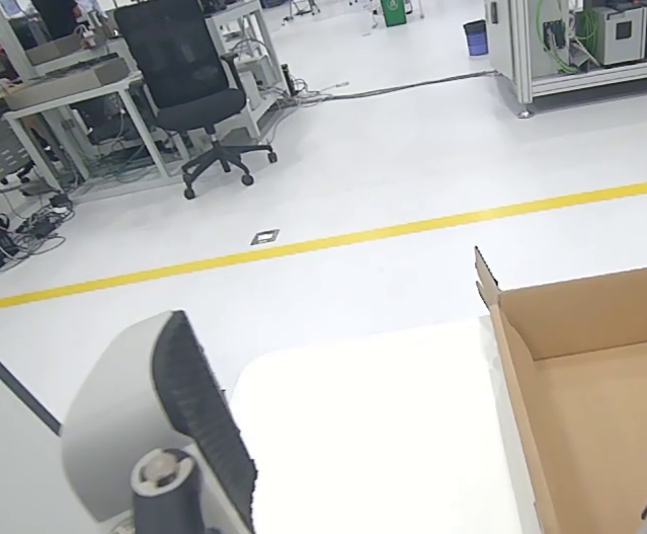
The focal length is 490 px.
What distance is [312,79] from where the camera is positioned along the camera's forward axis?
4.795 m

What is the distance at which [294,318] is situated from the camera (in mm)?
1891

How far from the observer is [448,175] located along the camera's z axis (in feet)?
8.269

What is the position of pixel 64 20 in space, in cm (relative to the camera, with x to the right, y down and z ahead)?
(-202.5, -192.9, 449.4)

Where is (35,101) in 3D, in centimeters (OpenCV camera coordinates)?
(-192.6, -110.2, 384.1)

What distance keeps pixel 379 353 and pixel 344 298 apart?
4.648 feet

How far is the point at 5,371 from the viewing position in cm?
59.2

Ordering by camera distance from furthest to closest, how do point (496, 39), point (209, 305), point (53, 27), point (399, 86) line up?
point (53, 27), point (399, 86), point (496, 39), point (209, 305)

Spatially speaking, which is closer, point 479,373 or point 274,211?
point 479,373

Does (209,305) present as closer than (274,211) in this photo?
Yes

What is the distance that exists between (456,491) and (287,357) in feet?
0.797

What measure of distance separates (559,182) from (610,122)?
731 millimetres

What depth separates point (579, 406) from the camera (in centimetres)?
33.5

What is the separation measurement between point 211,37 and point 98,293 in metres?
1.665

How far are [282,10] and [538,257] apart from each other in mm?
6415

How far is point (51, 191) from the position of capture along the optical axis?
419.8cm

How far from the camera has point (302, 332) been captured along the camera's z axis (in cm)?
180.0

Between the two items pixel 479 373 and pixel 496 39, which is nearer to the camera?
pixel 479 373

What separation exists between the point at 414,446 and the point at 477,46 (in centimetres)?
452.5

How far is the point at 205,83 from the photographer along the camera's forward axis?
3299 mm

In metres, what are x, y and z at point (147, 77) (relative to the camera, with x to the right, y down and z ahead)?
(-1.029, -1.116, 3.307)

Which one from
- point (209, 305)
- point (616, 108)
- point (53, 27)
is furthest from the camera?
point (53, 27)

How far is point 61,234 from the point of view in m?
3.458
